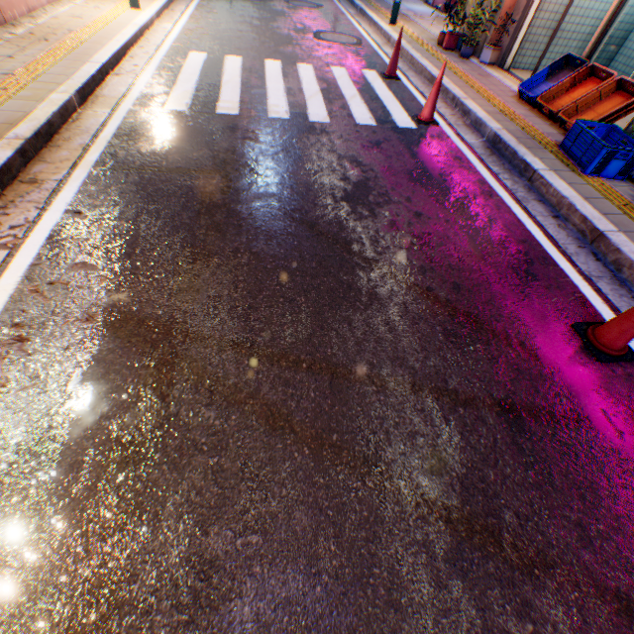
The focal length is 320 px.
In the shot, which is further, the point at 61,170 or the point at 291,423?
the point at 61,170

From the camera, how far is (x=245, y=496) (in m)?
1.75

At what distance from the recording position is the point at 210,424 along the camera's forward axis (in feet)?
6.45

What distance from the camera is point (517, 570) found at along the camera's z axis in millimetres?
1674

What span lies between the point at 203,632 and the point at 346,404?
130 centimetres

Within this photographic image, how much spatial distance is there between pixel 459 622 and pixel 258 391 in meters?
1.57

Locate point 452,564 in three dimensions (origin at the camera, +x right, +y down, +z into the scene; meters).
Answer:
(0.71, 1.29, 1.66)

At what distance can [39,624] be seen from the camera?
1.36 metres

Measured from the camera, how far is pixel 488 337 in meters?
2.66

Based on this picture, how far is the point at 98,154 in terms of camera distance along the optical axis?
3.79 metres

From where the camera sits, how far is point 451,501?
1844mm

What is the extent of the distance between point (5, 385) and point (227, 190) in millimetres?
2640

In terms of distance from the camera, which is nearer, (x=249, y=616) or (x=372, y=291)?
(x=249, y=616)

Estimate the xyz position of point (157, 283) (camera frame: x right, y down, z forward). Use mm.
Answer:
(-1326, -275, 2627)

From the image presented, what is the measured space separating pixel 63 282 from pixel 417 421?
289cm

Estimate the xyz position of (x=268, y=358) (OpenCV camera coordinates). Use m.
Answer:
(-0.35, 0.30, 2.30)

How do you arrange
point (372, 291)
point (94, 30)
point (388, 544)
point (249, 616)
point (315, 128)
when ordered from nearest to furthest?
1. point (249, 616)
2. point (388, 544)
3. point (372, 291)
4. point (315, 128)
5. point (94, 30)

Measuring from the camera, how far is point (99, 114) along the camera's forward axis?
441 cm

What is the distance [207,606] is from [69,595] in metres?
0.62

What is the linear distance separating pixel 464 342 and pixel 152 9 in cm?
1082

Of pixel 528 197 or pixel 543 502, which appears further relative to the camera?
pixel 528 197

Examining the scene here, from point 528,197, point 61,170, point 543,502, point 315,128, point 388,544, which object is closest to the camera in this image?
point 388,544

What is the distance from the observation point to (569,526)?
6.01 feet
